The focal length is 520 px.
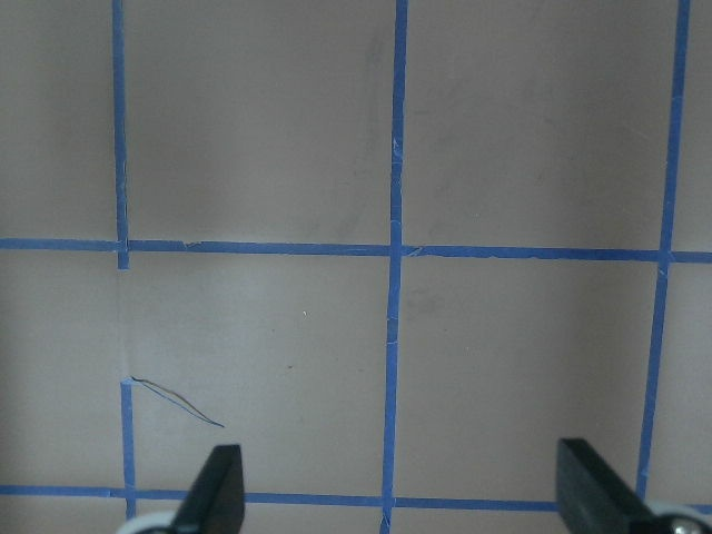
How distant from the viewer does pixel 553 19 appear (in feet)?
1.430

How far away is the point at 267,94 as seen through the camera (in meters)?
0.449

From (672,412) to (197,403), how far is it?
441 millimetres

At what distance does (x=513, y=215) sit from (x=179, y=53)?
32.2cm

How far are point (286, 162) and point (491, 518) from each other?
384 millimetres

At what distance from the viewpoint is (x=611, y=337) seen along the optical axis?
46.9 centimetres

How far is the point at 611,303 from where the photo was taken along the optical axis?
46.5 centimetres

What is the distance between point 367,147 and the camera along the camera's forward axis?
453mm

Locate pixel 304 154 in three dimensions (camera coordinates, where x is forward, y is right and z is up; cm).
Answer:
(45.5, -4.7, 9.9)

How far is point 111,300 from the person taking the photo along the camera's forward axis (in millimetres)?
475

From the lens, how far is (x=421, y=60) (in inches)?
17.43

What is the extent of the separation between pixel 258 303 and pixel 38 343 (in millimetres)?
211

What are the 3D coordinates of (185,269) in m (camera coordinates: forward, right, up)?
(0.470, -0.157, -0.002)

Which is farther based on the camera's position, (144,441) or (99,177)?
(144,441)

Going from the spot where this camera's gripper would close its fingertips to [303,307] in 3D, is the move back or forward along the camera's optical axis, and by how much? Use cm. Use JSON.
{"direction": "forward", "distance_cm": 31.2}

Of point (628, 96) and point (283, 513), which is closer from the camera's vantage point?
point (628, 96)

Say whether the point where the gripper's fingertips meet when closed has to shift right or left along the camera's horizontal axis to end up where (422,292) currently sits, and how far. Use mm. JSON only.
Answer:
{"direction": "right", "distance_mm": 46}

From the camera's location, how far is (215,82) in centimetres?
44.9

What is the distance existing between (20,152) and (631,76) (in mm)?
539

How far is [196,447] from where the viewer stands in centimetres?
49.1

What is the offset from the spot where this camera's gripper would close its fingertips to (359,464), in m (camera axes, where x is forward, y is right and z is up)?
(0.329, -0.010, -0.129)

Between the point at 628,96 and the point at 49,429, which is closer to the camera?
the point at 628,96

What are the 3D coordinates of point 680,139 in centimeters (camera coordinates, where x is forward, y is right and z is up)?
(44.6, 27.8, 11.0)

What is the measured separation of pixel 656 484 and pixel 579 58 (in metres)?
0.397

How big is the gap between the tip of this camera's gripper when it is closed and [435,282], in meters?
0.314
